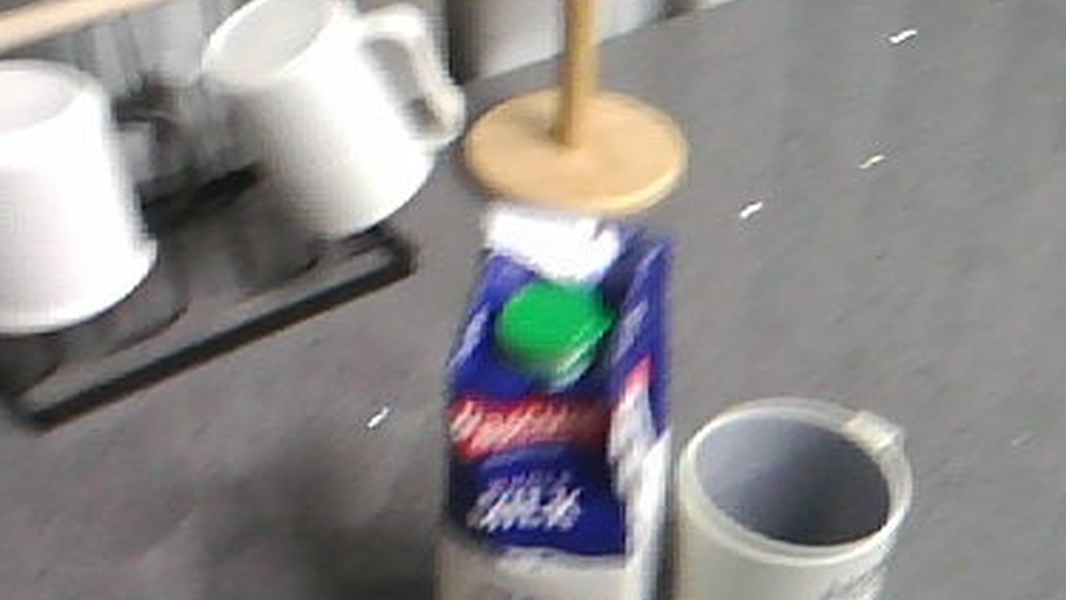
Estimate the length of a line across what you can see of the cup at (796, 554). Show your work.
Actual size ≈ 7.8 cm
Edges: (676, 551), (889, 557)
Apparent size = √((889 − 676)² + (557 − 551)²) = 213 px
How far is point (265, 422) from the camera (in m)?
0.69
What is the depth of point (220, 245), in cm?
77.8
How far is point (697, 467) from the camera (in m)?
0.54
